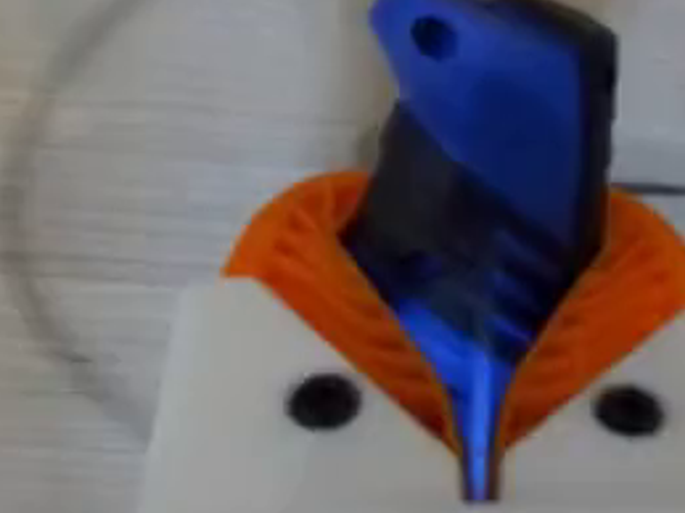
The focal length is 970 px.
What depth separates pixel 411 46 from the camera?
182 mm

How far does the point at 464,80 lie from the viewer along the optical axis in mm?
180

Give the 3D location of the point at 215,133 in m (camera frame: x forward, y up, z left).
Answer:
(0.237, 0.030, 0.030)

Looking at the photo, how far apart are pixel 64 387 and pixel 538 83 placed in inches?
5.94

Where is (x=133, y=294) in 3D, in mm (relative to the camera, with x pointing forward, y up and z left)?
(252, -9, 52)

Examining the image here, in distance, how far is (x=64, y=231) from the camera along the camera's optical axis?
249 mm

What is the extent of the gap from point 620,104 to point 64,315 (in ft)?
0.484

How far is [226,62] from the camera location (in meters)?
0.231

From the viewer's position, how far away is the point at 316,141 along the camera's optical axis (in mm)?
235

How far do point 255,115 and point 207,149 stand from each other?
1.5 cm

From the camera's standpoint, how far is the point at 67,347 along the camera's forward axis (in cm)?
25.8

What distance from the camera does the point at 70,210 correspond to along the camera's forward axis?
0.810 feet

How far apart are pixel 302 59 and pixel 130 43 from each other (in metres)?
0.041

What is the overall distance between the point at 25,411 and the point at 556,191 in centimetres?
15.7

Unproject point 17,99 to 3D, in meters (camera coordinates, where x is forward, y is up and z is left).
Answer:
(0.239, 0.038, 0.077)

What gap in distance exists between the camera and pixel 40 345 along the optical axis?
10.18 inches

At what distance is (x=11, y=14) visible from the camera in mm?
233
